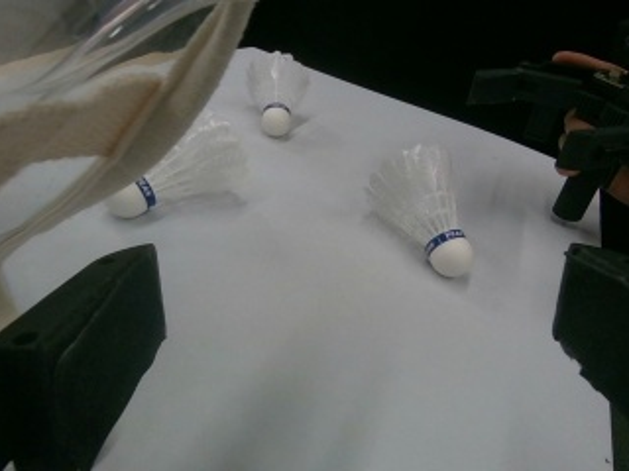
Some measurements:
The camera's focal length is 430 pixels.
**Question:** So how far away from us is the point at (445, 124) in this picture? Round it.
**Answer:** 53cm

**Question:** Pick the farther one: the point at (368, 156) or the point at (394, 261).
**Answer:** The point at (368, 156)

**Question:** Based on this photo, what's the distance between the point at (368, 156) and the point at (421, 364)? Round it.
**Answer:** 23cm

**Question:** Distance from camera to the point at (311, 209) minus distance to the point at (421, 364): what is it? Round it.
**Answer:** 9cm

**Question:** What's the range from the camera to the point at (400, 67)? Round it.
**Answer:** 64cm

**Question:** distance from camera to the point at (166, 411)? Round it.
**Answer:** 15cm

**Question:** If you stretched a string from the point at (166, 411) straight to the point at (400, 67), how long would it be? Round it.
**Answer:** 61cm

